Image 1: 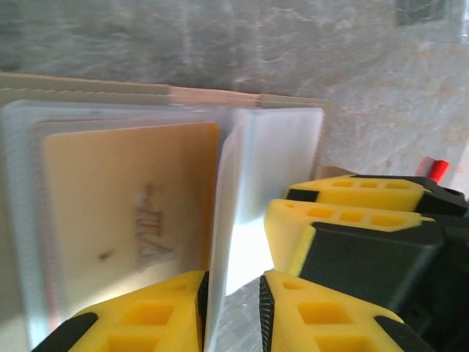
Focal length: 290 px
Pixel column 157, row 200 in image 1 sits 99 mm from the camera.
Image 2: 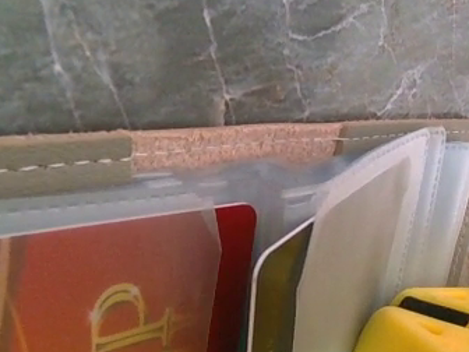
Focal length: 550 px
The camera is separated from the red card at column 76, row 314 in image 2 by 66 mm.
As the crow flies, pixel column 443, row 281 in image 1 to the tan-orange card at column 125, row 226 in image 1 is 104 mm.
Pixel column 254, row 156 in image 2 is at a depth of 87 mm.
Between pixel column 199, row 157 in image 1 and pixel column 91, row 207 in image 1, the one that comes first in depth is pixel column 91, row 207 in image 1.
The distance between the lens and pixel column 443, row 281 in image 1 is 91 mm.
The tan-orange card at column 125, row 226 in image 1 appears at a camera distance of 93 mm.
